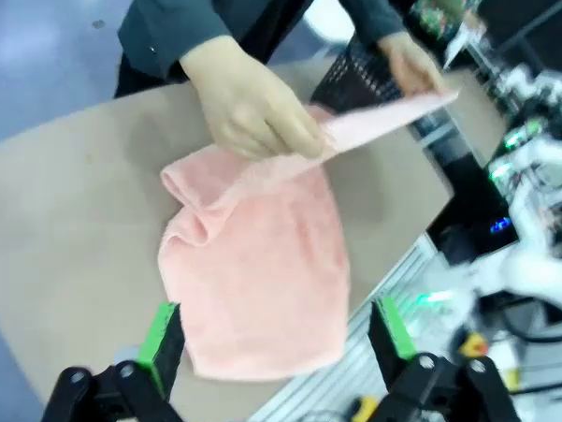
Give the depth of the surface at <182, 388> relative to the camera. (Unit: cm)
45

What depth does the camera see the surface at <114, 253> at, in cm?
47

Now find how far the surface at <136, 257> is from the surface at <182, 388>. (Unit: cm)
21

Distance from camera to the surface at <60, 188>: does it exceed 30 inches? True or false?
False.

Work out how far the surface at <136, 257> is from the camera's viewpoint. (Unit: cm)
49

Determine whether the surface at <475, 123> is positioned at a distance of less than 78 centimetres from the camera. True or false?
False.

